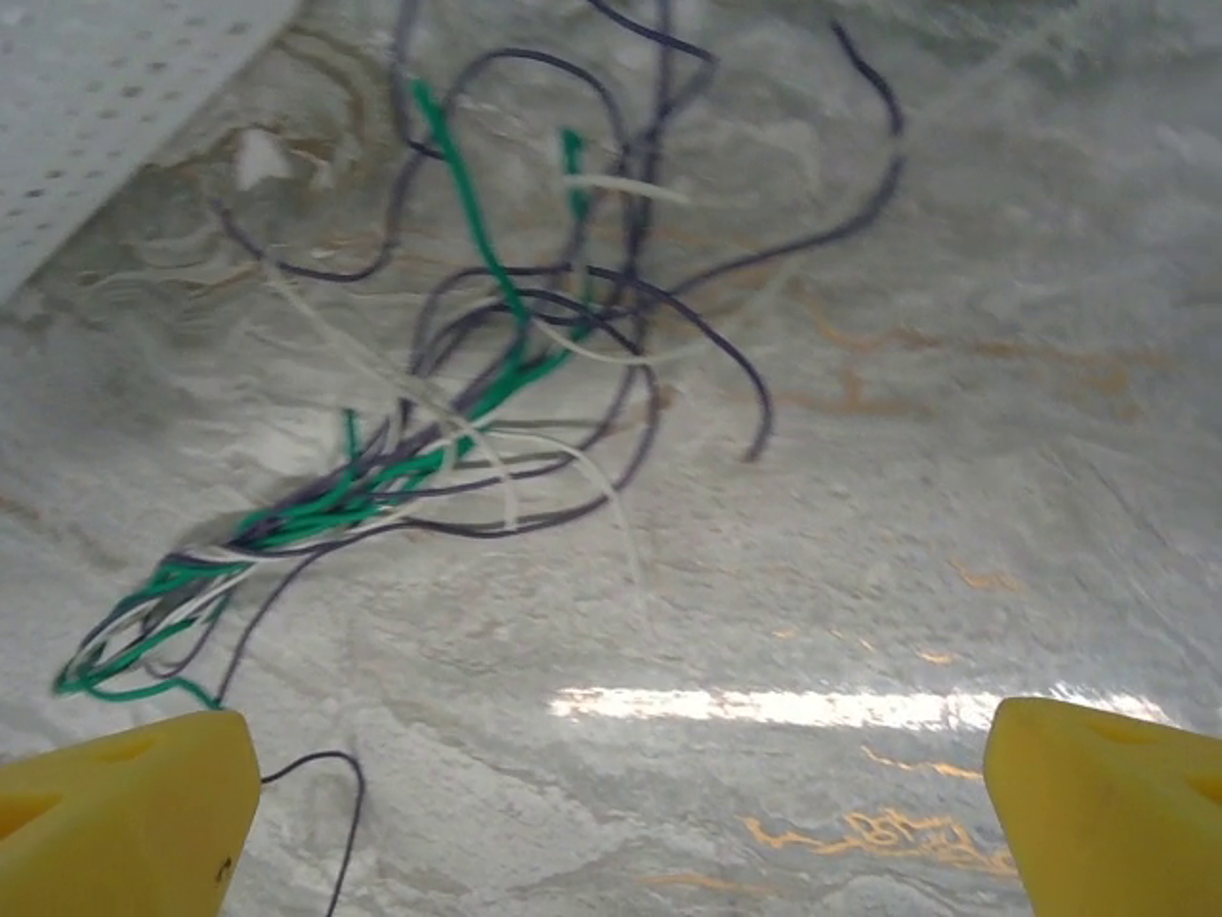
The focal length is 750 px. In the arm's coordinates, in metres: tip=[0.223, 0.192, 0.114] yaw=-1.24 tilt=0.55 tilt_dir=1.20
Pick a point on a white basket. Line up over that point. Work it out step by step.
White basket: at (104, 77)
Spot straight below the gripper: (792, 565)
Offset right in the picture ≈ -0.160 m
Offset up in the picture ≈ 0.126 m
Picture right, in the arm's axes = (cos(yaw), sin(yaw)) = (cos(-1.24), sin(-1.24)) = (0.325, -0.946)
Picture up, in the arm's axes = (-sin(yaw), cos(yaw)) = (0.946, 0.325)
Move = offset right × picture right + offset up × picture up = -0.160 × (0.325, -0.946) + 0.126 × (0.946, 0.325) = (0.067, 0.192) m
Goal = tip + move = (0.223, 0.192) + (0.067, 0.192) = (0.290, 0.384) m
Length of the move = √(0.067² + 0.192²) = 0.203 m
Lined up to begin with (within 0.02 m)? 0.203 ≥ 0.02, so no
